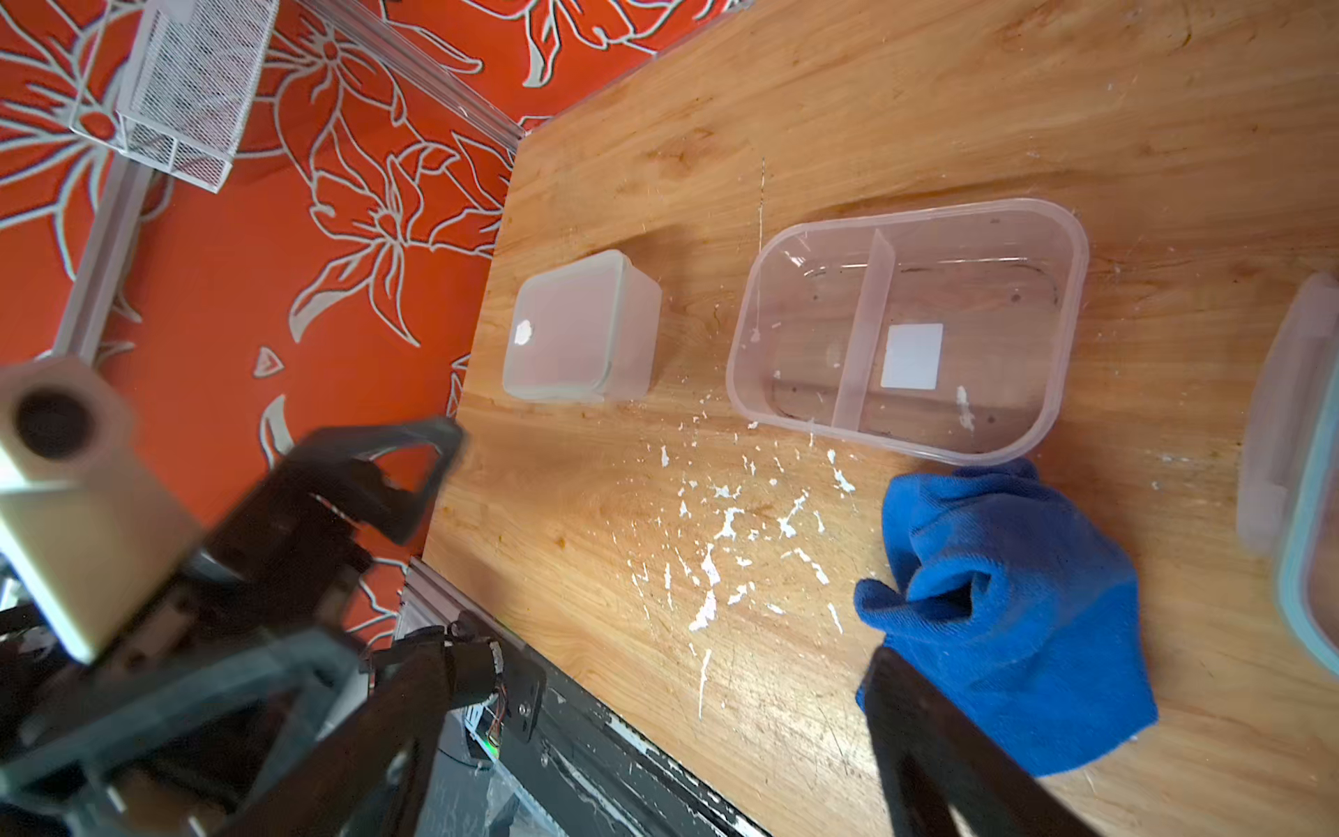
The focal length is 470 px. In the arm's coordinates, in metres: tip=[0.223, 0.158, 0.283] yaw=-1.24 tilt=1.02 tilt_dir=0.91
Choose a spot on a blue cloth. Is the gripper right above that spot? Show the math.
Blue cloth: pixel (1015, 614)
Going straight down, the gripper lands at: (911, 622)
Gap right in the picture ≈ 0.043 m
Gap up in the picture ≈ 0.005 m
Picture right, in the arm's axes = (cos(yaw), sin(yaw)) = (cos(-1.24), sin(-1.24)) = (0.325, -0.946)
Picture up, in the arm's axes = (-sin(yaw), cos(yaw)) = (0.946, 0.325)
Move = gap right * picture right + gap up * picture up = 0.043 * (0.325, -0.946) + 0.005 * (0.946, 0.325) = (0.019, -0.039) m
Target = tip + move = (0.223, 0.158) + (0.019, -0.039) = (0.242, 0.119) m
Distance to move = sqrt(0.019^2 + (-0.039)^2) = 0.043 m
Lined up (within 0.02 m)? 0.043 >= 0.02, so no
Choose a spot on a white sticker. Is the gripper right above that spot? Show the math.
White sticker: pixel (913, 341)
Going straight down, the gripper lands at: (911, 622)
Gap right in the picture ≈ 0.008 m
Gap up in the picture ≈ 0.170 m
Picture right, in the arm's axes = (cos(yaw), sin(yaw)) = (cos(-1.24), sin(-1.24)) = (0.325, -0.946)
Picture up, in the arm's axes = (-sin(yaw), cos(yaw)) = (0.946, 0.325)
Move = gap right * picture right + gap up * picture up = 0.008 * (0.325, -0.946) + 0.170 * (0.946, 0.325) = (0.163, 0.048) m
Target = tip + move = (0.223, 0.158) + (0.163, 0.048) = (0.386, 0.206) m
Distance to move = sqrt(0.163^2 + 0.048^2) = 0.170 m
Lined up (within 0.02 m)? 0.170 >= 0.02, so no
